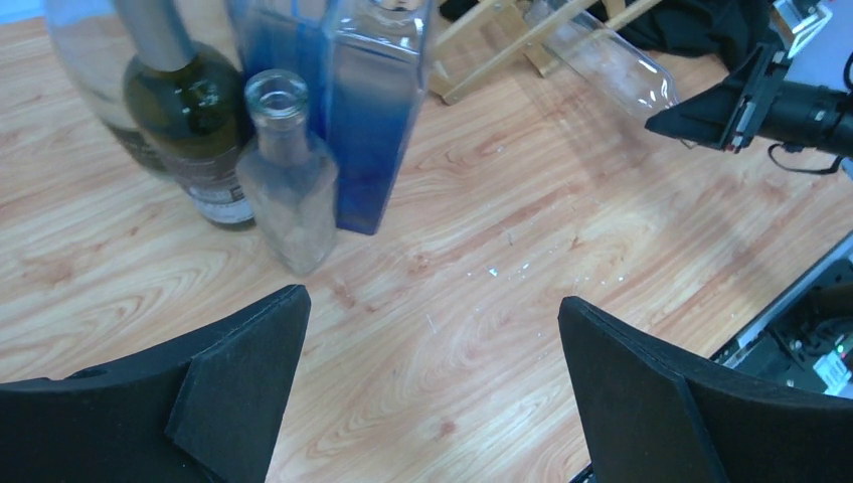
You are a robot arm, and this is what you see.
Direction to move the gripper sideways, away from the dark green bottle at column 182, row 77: right.
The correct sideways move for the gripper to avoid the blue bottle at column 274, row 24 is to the right.
